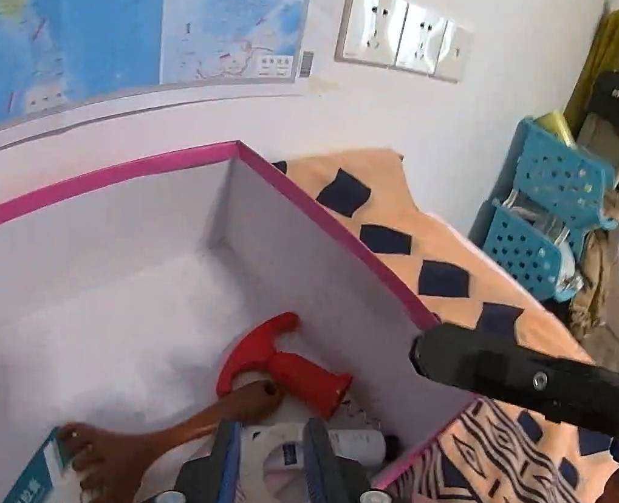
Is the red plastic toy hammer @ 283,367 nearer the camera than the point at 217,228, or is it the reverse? The red plastic toy hammer @ 283,367.
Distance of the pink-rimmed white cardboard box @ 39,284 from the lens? 22.8 centimeters.
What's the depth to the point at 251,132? 35.3 centimeters.
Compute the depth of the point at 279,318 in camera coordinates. 27.0 centimeters.
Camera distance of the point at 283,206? 25.5 centimeters.
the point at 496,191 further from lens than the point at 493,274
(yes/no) Yes.
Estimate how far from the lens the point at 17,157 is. 21.8 centimeters.
